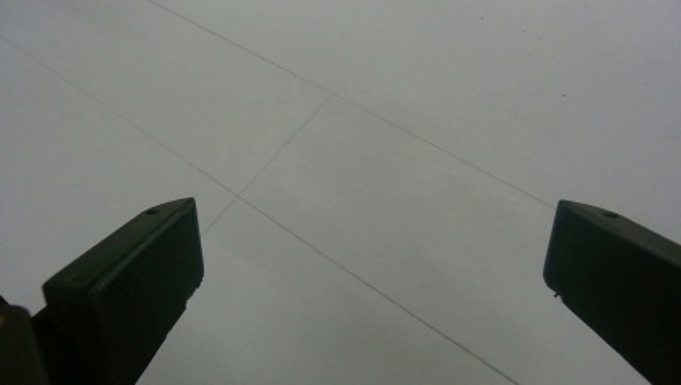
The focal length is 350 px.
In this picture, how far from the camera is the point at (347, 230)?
190 mm
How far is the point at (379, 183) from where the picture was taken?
202 mm
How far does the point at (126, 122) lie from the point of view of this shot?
226 mm
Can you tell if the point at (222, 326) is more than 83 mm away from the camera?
Yep
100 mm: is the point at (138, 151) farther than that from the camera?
Yep
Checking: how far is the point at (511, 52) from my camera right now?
249 mm
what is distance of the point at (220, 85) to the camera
239 mm
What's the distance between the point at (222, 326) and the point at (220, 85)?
157 mm
